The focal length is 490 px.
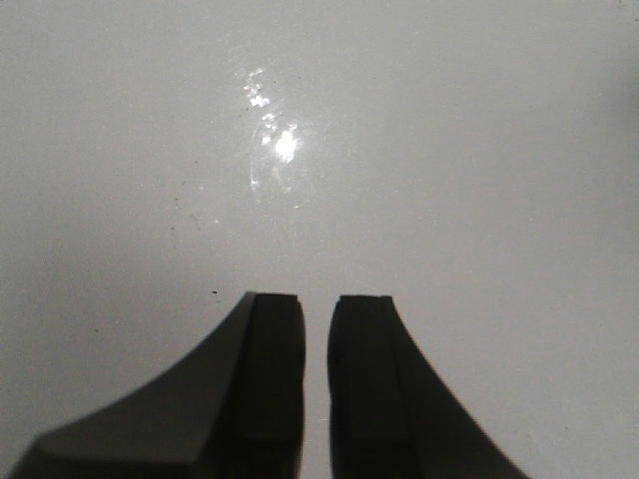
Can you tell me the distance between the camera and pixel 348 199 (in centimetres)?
31.9

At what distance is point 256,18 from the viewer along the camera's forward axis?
1.242ft

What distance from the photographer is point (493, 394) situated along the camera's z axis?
0.272 metres

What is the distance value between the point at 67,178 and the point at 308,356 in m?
0.205

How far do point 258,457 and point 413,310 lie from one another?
0.228m

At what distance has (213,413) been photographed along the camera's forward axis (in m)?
0.069

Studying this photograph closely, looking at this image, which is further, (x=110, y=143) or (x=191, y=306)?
(x=110, y=143)

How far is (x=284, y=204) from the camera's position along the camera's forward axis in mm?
320

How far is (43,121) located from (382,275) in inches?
10.48

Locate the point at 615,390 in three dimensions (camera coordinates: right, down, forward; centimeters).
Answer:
(16.1, 9.5, 26.9)

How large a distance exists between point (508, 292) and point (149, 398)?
25.8 centimetres

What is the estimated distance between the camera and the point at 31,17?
1.290 ft

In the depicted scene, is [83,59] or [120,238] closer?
[120,238]

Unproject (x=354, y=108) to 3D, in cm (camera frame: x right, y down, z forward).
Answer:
(2.4, -7.7, 34.4)

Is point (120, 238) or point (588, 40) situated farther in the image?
point (588, 40)

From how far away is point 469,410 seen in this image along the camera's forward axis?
27.0 cm

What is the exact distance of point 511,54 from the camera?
0.352 m

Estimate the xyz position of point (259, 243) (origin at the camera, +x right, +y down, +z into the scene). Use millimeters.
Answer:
(-39, 17, 311)

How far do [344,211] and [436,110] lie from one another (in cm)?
9.8

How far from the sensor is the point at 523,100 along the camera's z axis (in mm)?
338

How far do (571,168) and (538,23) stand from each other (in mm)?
118

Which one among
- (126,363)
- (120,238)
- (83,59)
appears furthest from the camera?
(83,59)

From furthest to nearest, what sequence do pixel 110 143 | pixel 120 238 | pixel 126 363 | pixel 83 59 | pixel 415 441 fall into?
pixel 83 59 > pixel 110 143 > pixel 120 238 > pixel 126 363 > pixel 415 441
